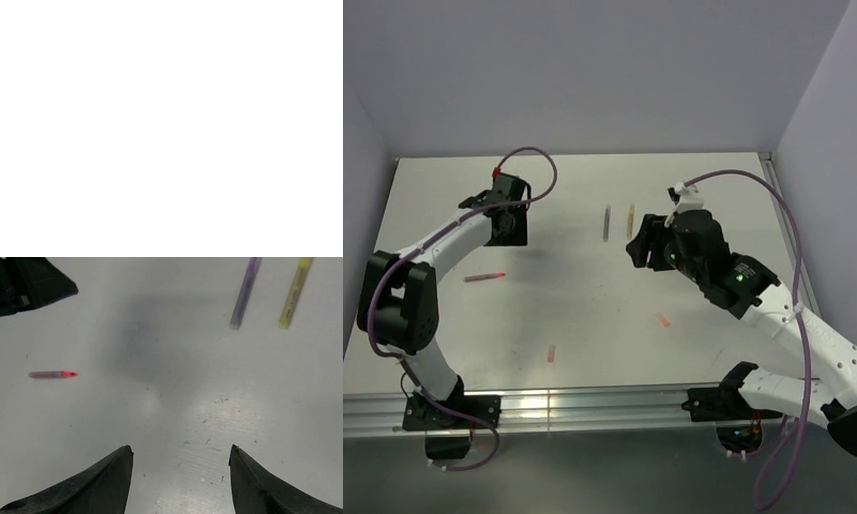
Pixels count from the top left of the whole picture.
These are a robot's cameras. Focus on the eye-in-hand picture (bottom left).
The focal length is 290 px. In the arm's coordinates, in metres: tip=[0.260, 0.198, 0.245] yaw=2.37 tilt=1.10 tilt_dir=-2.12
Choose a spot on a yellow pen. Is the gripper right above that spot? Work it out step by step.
Yellow pen: at (295, 286)
Going straight down, the gripper lands at: (262, 463)
Error right in the picture ~ 0.053 m
Error up in the picture ~ 0.224 m
Picture right, in the arm's axes = (cos(yaw), sin(yaw)) = (cos(2.37), sin(2.37)) = (-0.717, 0.697)
Picture up, in the arm's axes = (-sin(yaw), cos(yaw)) = (-0.697, -0.717)
Move = error right * picture right + error up * picture up = 0.053 * (-0.717, 0.697) + 0.224 * (-0.697, -0.717) = (-0.194, -0.124) m
Goal = tip + move = (0.260, 0.198) + (-0.194, -0.124) = (0.066, 0.074) m
Distance to move = sqrt((-0.194)**2 + (-0.124)**2) = 0.230 m
Lined up (within 0.02 m)? 0.230 >= 0.02, so no
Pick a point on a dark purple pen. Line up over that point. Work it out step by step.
Dark purple pen: at (245, 287)
Going straight down, the gripper lands at: (262, 463)
Error right in the picture ~ -0.013 m
Error up in the picture ~ 0.238 m
Picture right, in the arm's axes = (cos(yaw), sin(yaw)) = (cos(2.37), sin(2.37)) = (-0.717, 0.697)
Picture up, in the arm's axes = (-sin(yaw), cos(yaw)) = (-0.697, -0.717)
Move = error right * picture right + error up * picture up = -0.013 * (-0.717, 0.697) + 0.238 * (-0.697, -0.717) = (-0.157, -0.180) m
Goal = tip + move = (0.260, 0.198) + (-0.157, -0.180) = (0.103, 0.018) m
Distance to move = sqrt((-0.157)**2 + (-0.180)**2) = 0.239 m
Lined up to begin with (within 0.02 m)? 0.239 >= 0.02, so no
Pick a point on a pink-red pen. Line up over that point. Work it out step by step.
Pink-red pen: at (53, 374)
Going straight down, the gripper lands at: (262, 463)
Error right in the picture ~ -0.351 m
Error up in the picture ~ 0.154 m
Picture right, in the arm's axes = (cos(yaw), sin(yaw)) = (cos(2.37), sin(2.37)) = (-0.717, 0.697)
Picture up, in the arm's axes = (-sin(yaw), cos(yaw)) = (-0.697, -0.717)
Move = error right * picture right + error up * picture up = -0.351 * (-0.717, 0.697) + 0.154 * (-0.697, -0.717) = (0.144, -0.355) m
Goal = tip + move = (0.260, 0.198) + (0.144, -0.355) = (0.404, -0.157) m
Distance to move = sqrt(0.144**2 + (-0.355)**2) = 0.383 m
Lined up to begin with (within 0.02 m)? 0.383 >= 0.02, so no
